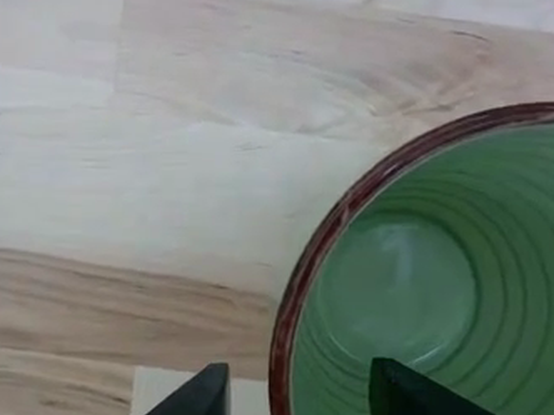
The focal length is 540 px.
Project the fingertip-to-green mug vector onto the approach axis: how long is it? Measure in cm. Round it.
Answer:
5 centimeters.
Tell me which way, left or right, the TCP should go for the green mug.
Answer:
Right.
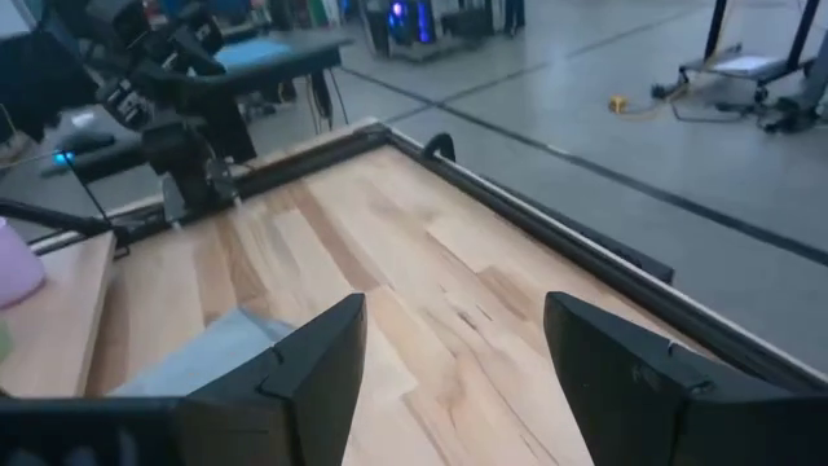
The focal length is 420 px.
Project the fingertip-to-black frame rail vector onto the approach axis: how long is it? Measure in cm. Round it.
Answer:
20 centimeters.
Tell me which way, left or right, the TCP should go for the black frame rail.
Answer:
Right.
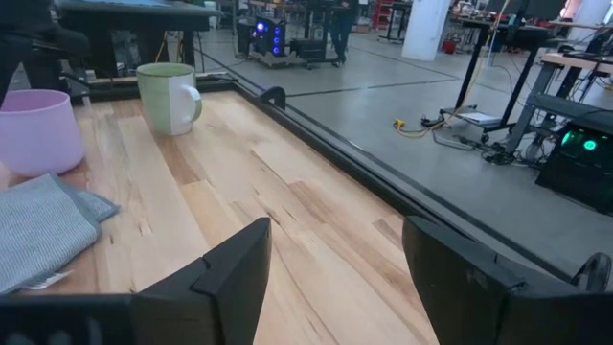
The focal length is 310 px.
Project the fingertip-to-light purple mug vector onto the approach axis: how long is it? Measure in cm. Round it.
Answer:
26 centimeters.
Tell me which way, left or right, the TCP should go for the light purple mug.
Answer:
Left.
